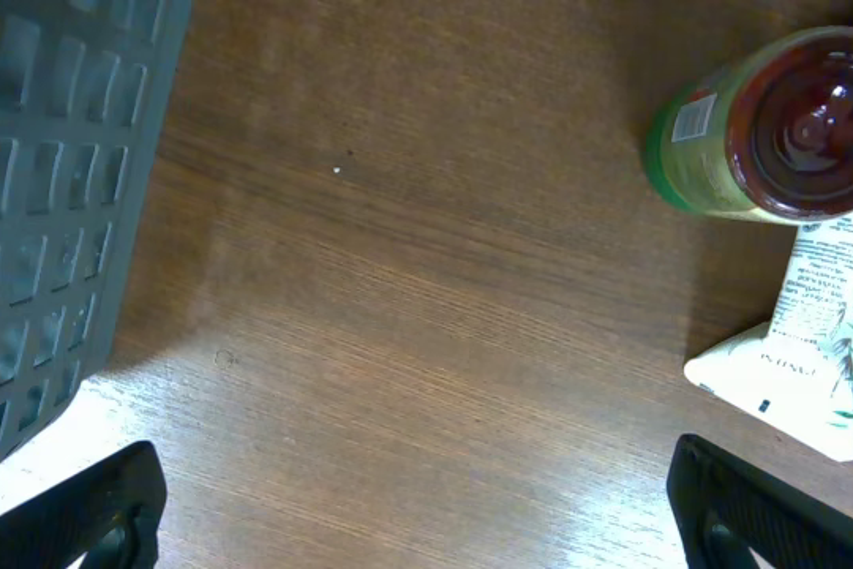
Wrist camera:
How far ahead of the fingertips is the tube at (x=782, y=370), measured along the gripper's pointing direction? Approximately 4.6 in.
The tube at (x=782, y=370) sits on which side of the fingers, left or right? right
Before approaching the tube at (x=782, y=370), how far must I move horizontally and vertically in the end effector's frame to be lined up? 6.4 in to the right, 2.5 in down.
